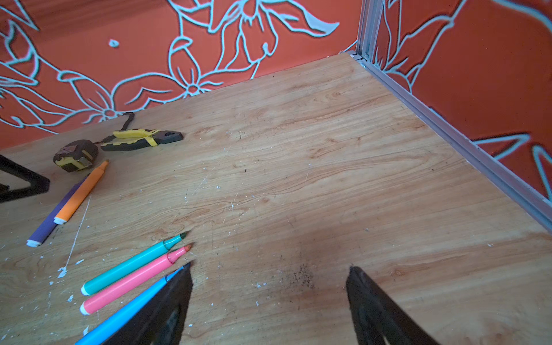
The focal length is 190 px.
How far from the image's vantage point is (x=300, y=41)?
481 mm

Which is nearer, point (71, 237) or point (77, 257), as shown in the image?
point (77, 257)

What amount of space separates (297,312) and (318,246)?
0.062m

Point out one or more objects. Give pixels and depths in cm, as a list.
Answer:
- green pen (131,265): 23.0 cm

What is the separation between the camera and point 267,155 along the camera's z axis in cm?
31.4

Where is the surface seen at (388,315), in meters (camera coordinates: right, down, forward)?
(0.040, 0.046, 0.064)

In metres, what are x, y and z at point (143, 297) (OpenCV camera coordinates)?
(-0.133, 0.130, 0.204)

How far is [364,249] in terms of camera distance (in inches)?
8.03

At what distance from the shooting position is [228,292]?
20.4cm

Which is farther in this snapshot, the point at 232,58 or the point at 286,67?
the point at 286,67

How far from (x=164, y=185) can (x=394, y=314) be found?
1.090ft

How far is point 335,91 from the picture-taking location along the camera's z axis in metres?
0.388

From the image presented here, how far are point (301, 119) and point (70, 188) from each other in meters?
0.443

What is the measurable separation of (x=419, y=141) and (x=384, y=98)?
109 mm

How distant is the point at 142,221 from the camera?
28.0 cm

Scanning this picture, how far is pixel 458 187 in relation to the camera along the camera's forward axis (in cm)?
22.5

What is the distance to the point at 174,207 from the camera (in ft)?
0.938

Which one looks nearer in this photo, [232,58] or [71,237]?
[71,237]
